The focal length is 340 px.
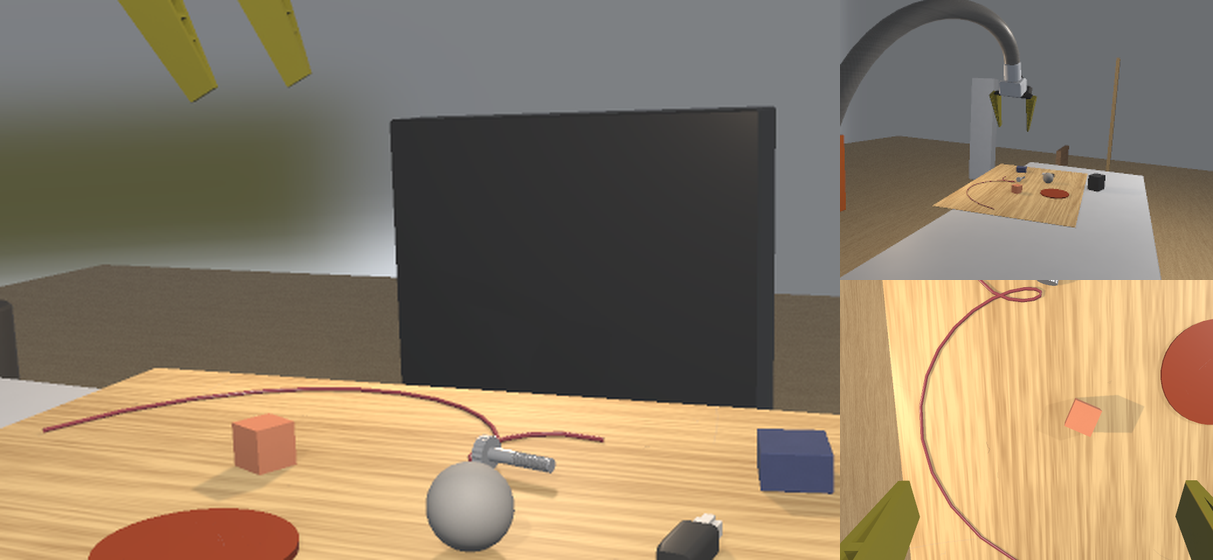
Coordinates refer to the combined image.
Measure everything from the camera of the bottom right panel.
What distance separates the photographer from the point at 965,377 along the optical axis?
328mm

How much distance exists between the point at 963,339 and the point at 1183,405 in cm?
21.4

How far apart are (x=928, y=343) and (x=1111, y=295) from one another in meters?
0.176

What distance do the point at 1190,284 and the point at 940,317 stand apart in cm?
22.9

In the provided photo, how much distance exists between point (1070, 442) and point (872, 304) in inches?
38.34

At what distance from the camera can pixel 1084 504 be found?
0.330 meters

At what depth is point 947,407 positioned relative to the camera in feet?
1.096

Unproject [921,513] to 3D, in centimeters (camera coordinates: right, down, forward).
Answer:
(-10.7, 9.5, 35.3)

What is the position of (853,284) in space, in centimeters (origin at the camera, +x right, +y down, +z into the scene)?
(-52.4, -41.2, 106.3)

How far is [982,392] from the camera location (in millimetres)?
328

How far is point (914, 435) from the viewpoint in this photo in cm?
34.3

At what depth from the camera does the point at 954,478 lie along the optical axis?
0.343 m

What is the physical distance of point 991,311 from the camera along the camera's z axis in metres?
0.316

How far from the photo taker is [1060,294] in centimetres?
30.6

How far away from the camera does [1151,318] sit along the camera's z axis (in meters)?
0.298

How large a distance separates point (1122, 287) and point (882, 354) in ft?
3.121

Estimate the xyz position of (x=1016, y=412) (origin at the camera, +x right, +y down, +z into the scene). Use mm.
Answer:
(-9, -7, 326)
